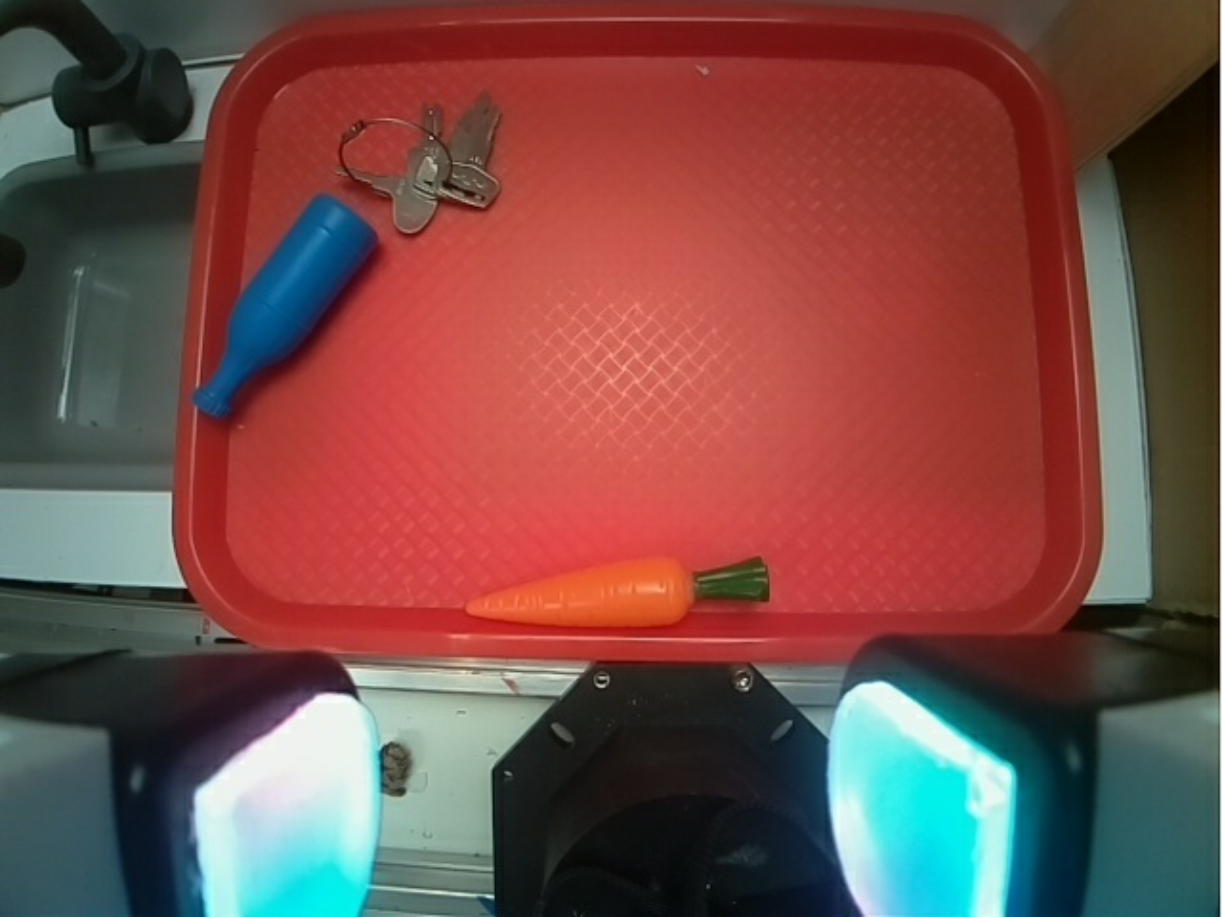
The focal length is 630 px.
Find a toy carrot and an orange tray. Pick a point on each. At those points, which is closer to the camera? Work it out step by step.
Toy carrot: pixel (611, 591), depth ~ 27.8 cm
Orange tray: pixel (764, 289), depth ~ 30.9 cm
Depths: 27.8 < 30.9
Closer to the camera: toy carrot
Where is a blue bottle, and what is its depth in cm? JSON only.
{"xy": [283, 325], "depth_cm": 29.1}
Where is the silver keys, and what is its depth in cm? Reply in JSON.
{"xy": [434, 169], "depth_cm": 31.5}
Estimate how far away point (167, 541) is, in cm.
31.7
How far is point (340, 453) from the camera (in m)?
0.304
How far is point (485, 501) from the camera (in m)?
0.301
